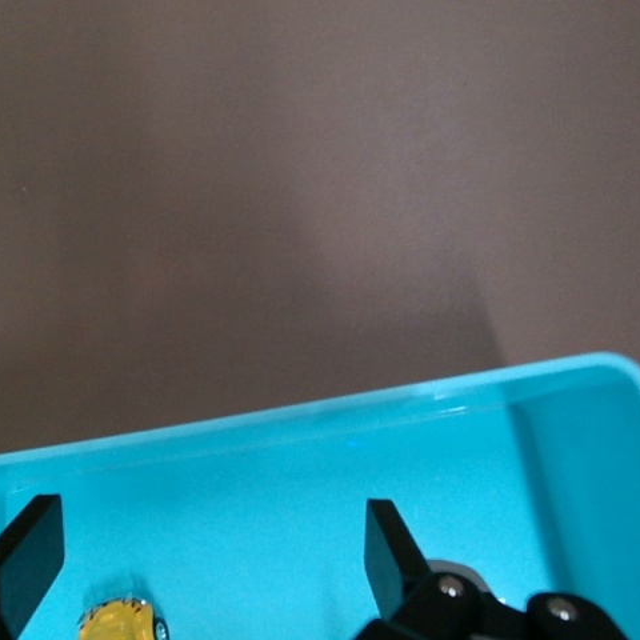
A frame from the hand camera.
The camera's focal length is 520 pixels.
Input: Would the yellow beetle car at 126,619 remain out ahead of the end effector after it moves 0.07 m forward? Reply YES or NO.
Output: YES
Input: sideways and vertical correction to aim the gripper at the yellow beetle car at 126,619? Answer in m. Round it.
Output: left by 0.05, down by 0.10
